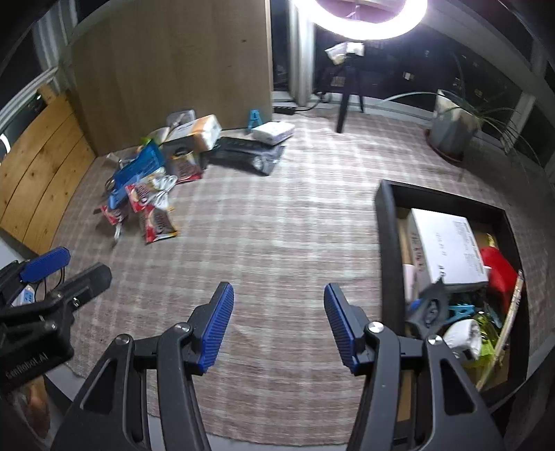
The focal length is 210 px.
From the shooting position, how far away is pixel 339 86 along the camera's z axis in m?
0.435

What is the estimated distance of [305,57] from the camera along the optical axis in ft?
1.198

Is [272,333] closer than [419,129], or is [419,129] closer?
[272,333]

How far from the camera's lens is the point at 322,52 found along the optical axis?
1.161 ft

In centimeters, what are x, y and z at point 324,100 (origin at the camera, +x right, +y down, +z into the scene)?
(12.3, -35.1, 48.5)

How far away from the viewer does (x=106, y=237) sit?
30.0cm

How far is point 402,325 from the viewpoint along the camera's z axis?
0.607ft

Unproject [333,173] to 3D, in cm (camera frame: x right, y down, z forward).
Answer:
(9.4, -10.0, 34.9)

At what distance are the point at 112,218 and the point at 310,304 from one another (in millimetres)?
344

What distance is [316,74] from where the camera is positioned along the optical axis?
0.411 m

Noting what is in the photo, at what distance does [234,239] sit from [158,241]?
12.3 cm

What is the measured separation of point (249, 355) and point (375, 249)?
0.212 m

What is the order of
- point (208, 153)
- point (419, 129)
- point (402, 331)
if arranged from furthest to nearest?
point (419, 129) → point (208, 153) → point (402, 331)

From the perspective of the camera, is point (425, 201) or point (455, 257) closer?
point (455, 257)

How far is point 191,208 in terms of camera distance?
12.63 inches

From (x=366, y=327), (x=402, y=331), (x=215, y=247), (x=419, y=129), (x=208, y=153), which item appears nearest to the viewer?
(x=366, y=327)

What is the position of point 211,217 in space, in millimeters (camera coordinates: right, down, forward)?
(-100, -21, 310)

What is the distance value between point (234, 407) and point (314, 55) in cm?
64.6

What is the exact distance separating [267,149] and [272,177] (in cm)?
6.7

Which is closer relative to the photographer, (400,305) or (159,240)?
(400,305)

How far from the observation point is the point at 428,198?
0.285m

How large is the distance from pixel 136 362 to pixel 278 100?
0.588 m

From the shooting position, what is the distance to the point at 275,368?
205 mm
